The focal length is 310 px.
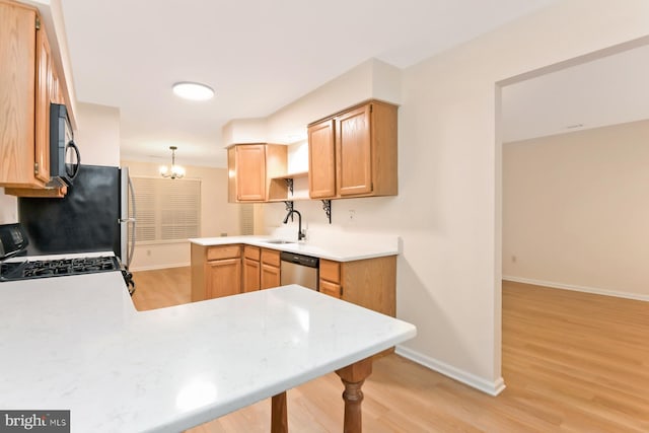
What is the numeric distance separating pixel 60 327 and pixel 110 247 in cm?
211

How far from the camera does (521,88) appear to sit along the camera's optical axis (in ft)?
10.3

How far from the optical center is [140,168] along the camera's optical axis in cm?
651

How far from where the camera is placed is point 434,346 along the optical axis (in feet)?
8.15

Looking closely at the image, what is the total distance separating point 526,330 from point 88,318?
3.71 m

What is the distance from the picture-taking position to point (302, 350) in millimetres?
837

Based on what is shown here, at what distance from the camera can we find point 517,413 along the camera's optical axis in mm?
1913

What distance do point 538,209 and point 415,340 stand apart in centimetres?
397

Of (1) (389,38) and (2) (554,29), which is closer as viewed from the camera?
(2) (554,29)

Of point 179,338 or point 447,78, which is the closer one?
point 179,338

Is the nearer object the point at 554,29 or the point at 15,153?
the point at 15,153

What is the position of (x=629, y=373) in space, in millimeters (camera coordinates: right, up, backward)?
(2331, -1202, -2352)

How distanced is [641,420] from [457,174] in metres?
1.84

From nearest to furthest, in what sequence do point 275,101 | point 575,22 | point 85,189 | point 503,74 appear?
point 575,22 → point 503,74 → point 85,189 → point 275,101

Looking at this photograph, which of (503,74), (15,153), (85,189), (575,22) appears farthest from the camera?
(85,189)

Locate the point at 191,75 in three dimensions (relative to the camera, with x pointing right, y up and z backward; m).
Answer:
(-1.21, 1.28, -2.79)

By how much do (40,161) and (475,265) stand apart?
8.34 feet

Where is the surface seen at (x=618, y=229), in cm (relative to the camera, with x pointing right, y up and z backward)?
(421, -19, -441)

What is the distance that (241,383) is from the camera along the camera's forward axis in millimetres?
676

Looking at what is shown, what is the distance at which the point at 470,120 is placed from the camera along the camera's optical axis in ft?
7.45

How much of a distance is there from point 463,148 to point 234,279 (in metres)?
2.95

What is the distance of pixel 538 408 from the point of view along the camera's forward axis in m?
1.96

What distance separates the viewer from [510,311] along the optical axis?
12.4 ft
